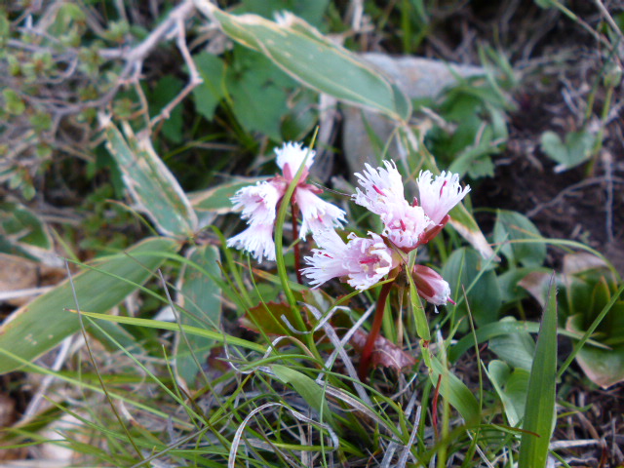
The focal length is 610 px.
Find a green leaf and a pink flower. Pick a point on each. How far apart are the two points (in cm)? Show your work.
Green leaf: at (314, 60), depth ≈ 38.6 cm
Pink flower: at (270, 198), depth ≈ 27.2 cm
Difference across the image ≈ 9.5 cm
Depth difference = 38.6 - 27.2 = 11.4 cm
Straight-line distance = √(difference across the image² + depth difference²) = √(9.5² + 11.4²) = 14.8 cm
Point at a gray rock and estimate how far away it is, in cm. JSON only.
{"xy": [411, 86], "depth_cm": 47.6}
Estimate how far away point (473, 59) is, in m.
0.529
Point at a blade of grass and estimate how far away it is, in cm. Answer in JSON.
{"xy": [176, 329], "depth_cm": 26.8}
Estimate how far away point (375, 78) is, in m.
0.395
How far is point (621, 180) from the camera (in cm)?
39.4
